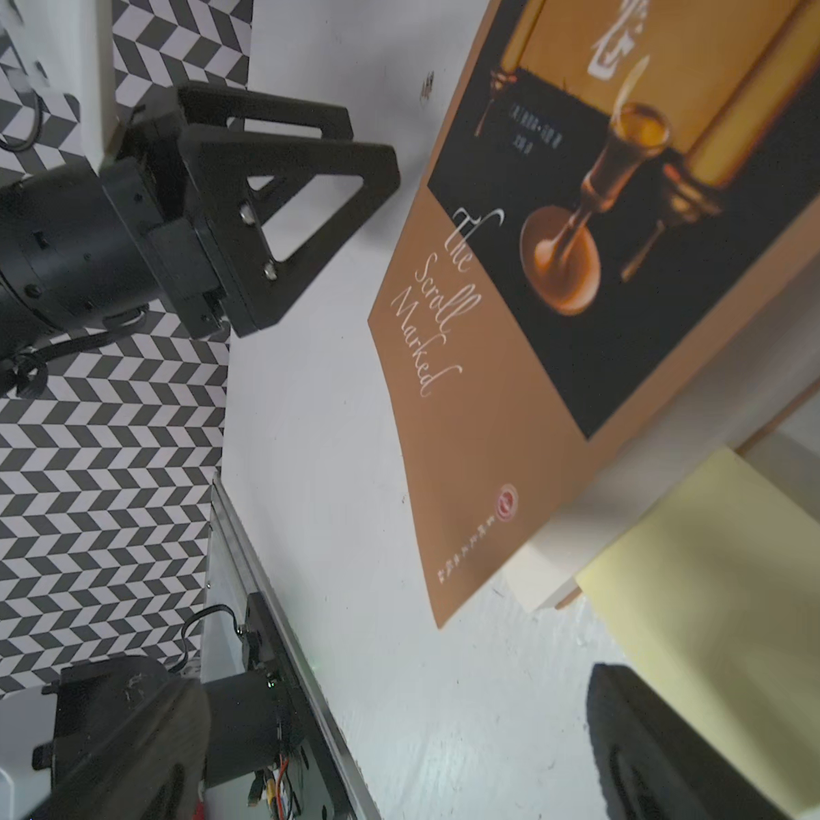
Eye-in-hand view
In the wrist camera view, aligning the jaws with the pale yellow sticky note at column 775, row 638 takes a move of 87 millimeters to the right and 8 millimeters up.
